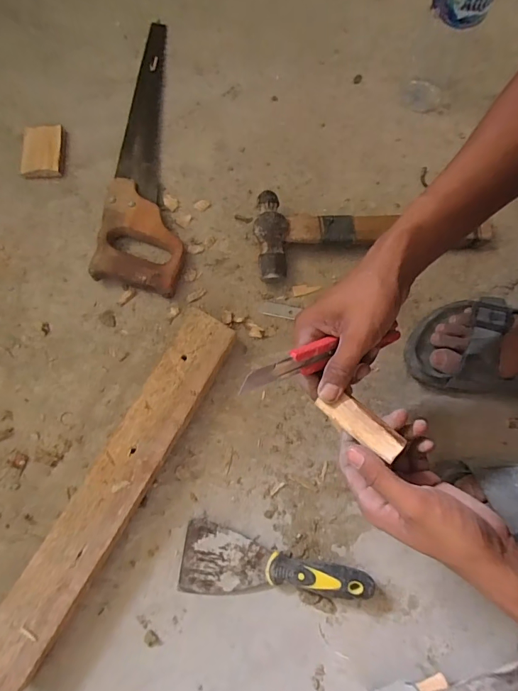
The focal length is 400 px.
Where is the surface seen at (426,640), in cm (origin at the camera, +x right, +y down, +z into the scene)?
(17.3, 30.6, 41.4)

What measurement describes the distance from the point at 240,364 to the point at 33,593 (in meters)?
0.31

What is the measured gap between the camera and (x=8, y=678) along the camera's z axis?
1.202ft

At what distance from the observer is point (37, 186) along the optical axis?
1.733 feet

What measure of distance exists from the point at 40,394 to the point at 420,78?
0.68 m

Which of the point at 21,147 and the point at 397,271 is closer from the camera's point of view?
the point at 397,271

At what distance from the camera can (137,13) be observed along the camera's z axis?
0.60 metres

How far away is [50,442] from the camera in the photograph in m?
0.46

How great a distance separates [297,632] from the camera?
41.5 cm

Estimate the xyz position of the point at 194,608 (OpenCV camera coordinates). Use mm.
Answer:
(-67, 275, 417)

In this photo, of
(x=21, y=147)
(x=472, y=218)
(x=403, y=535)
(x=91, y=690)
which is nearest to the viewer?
(x=403, y=535)

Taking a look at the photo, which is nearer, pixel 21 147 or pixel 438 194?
pixel 438 194

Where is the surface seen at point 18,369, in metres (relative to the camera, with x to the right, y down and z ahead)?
(-0.286, 0.029, 0.476)

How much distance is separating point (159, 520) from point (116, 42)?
2.165 ft

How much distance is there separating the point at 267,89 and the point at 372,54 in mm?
166

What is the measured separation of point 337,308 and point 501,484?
0.868 ft

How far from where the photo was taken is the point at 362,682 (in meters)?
0.40

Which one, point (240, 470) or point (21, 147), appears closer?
point (240, 470)

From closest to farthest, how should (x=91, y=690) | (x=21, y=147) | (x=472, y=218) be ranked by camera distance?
(x=472, y=218)
(x=91, y=690)
(x=21, y=147)

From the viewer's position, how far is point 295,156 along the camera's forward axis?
55.5 cm

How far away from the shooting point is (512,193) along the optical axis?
344 millimetres

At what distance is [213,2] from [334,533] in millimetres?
764

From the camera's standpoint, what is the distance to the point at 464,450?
1.509ft
